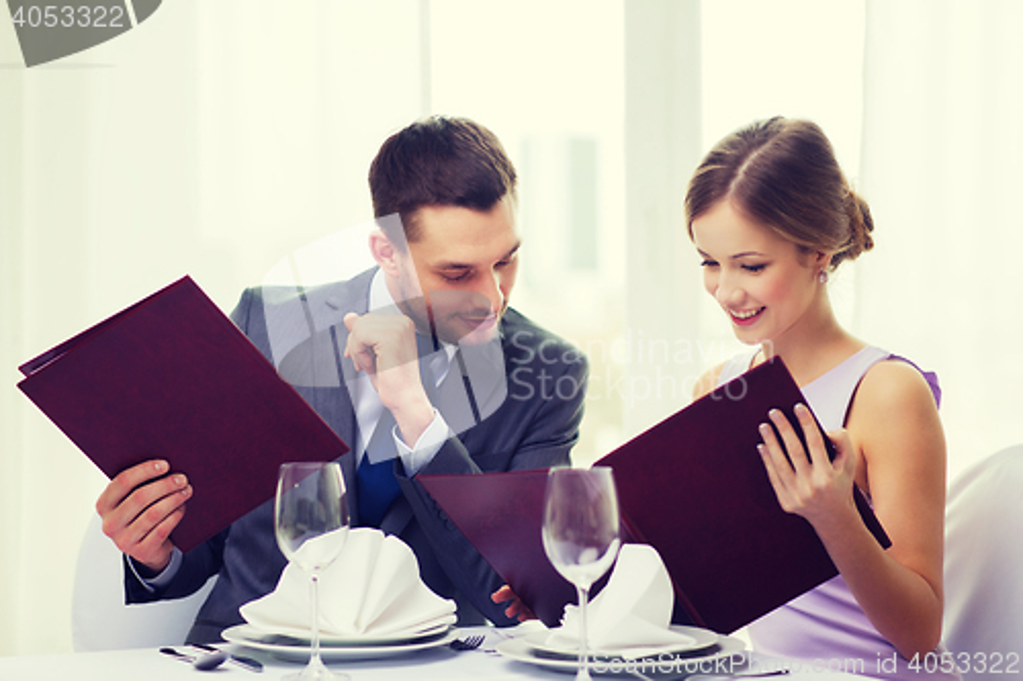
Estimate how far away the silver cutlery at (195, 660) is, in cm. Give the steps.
Edges: (159, 652), (228, 656)
True size ≈ 7.7 cm
Size in pixels = √((228 − 159)² + (656 − 652)²) = 69 px
Focal length ≈ 2390 px
Depth = focal length × true size ÷ size in pixels = 2390 × 7.7 ÷ 69 = 266.7 cm
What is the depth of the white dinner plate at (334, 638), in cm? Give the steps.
Edges: (222, 634), (444, 633)
True size ≈ 25.4 cm
Size in pixels = √((444 − 222)² + (634 − 633)²) = 222 px
Depth = focal length × true size ÷ size in pixels = 2390 × 25.4 ÷ 222 = 273.5 cm
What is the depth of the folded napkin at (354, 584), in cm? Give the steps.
Edges: (239, 612), (456, 604)
True size ≈ 24.9 cm
Size in pixels = √((456 − 239)² + (612 − 604)²) = 217 px
Depth = focal length × true size ÷ size in pixels = 2390 × 24.9 ÷ 217 = 274.2 cm
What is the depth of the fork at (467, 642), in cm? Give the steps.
Edges: (449, 645), (483, 641)
True size ≈ 4.1 cm
Size in pixels = √((483 − 449)² + (645 − 641)²) = 34 px
Depth = focal length × true size ÷ size in pixels = 2390 × 4.1 ÷ 34 = 288.2 cm
